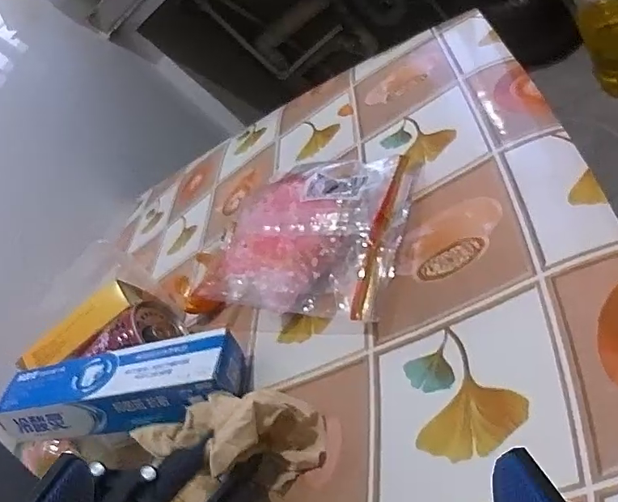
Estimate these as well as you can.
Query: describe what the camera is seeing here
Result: A table with a ginkgo leaf tile pattern holds a clear bag of something pink, with a blue and white box, a yellow box and crumpled brown paper at the lower left.
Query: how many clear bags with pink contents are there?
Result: just one
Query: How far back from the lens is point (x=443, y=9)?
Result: Approx. 1.248 m.
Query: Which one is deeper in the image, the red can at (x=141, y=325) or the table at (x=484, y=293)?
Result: The red can.
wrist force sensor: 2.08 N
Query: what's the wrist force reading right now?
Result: The wrist force sensor reads 2.08 N.
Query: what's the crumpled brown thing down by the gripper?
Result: looks like crumpled brown paper
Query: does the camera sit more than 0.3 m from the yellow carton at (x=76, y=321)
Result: Yes.
